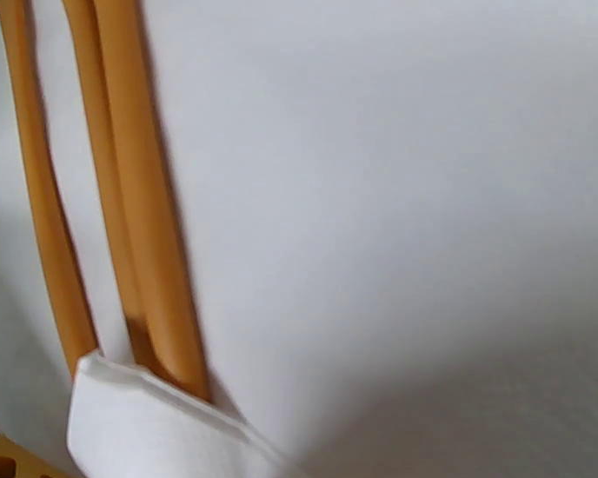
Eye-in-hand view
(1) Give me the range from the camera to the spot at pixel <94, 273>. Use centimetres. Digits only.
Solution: 11.8
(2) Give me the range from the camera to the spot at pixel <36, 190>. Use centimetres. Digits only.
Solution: 12.4
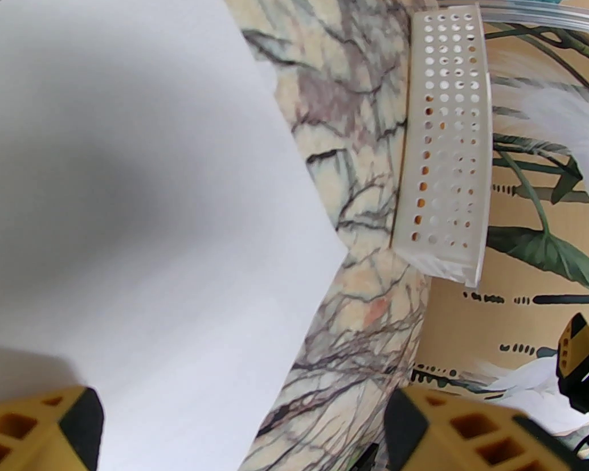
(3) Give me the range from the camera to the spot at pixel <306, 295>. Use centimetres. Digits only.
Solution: 19.9
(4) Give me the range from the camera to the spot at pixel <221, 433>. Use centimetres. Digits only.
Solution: 15.1
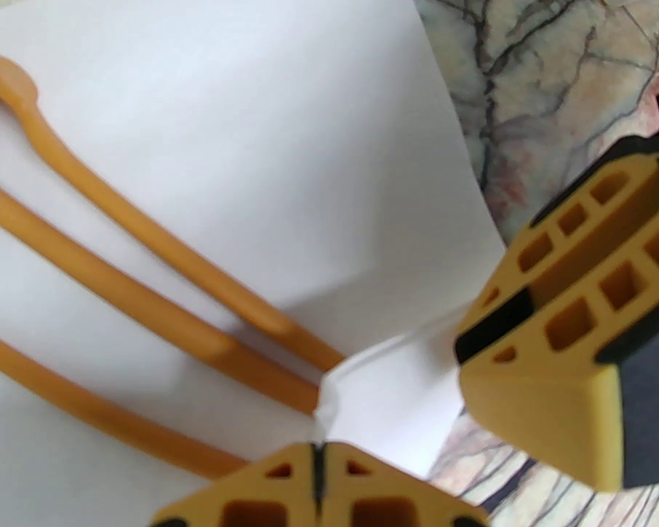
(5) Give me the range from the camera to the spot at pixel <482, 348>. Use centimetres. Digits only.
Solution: 9.9
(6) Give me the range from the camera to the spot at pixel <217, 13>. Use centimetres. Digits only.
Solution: 12.2
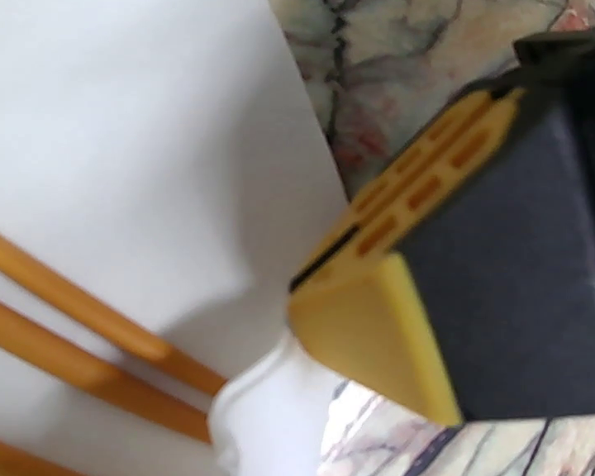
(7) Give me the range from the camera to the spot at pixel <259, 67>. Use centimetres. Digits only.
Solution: 14.1
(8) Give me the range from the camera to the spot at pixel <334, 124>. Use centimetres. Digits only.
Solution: 14.9
